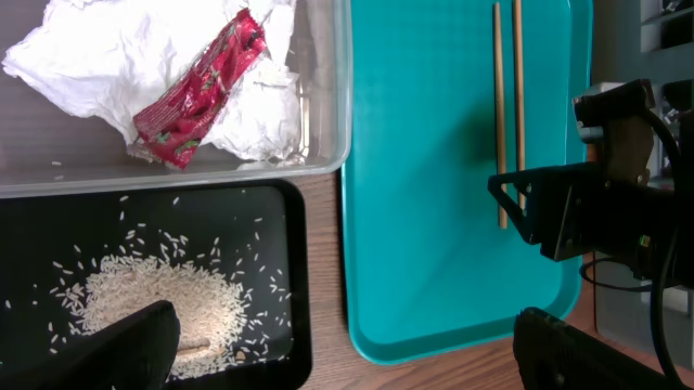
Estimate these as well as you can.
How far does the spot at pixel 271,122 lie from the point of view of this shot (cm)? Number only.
29.9
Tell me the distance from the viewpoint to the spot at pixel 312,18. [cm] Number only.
30.3
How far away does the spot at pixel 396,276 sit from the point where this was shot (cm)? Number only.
36.8
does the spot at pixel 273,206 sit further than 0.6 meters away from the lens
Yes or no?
no
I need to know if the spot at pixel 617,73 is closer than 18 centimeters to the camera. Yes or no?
no
